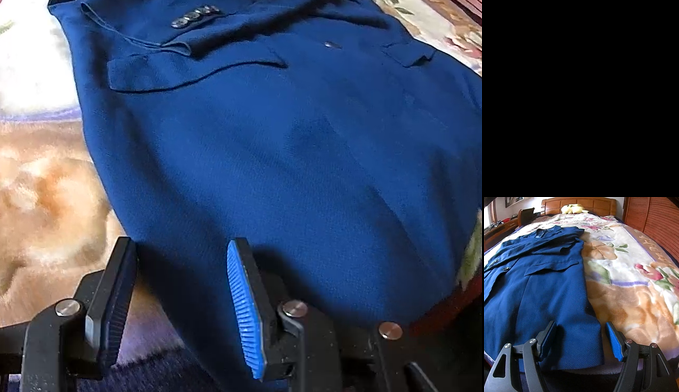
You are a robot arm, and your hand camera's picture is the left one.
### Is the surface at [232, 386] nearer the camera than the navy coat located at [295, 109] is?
yes

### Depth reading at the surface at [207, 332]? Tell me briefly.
Estimated at 11.2 centimetres.

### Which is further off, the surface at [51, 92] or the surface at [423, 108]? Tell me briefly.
I'd go with the surface at [423, 108].

